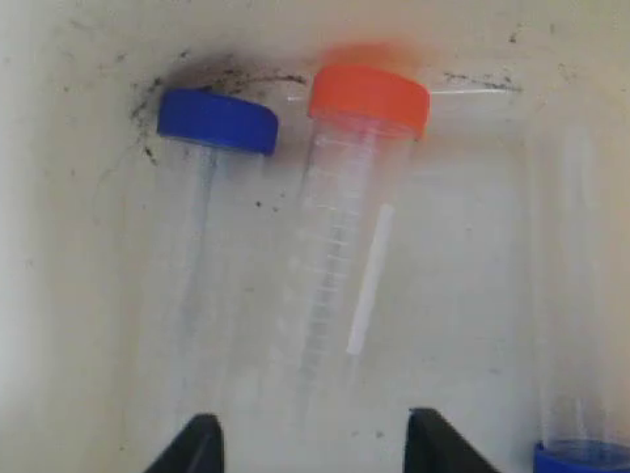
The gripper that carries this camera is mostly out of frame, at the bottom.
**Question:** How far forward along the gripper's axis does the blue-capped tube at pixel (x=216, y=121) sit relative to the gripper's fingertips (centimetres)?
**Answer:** 8.8 centimetres

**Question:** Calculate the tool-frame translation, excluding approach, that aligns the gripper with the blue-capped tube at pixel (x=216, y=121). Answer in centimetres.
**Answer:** Left by 2.6 centimetres and up by 5.2 centimetres

